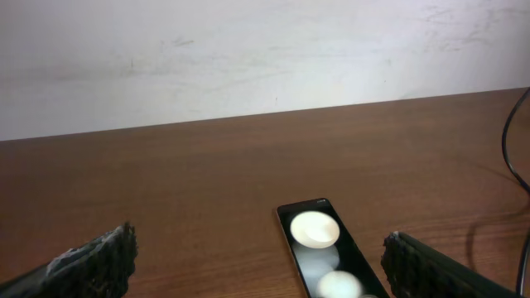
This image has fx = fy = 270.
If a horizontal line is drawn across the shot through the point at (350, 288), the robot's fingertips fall above it.
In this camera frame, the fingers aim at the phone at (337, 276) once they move down.
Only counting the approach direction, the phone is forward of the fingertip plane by 4.3 inches.
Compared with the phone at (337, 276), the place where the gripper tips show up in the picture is higher.
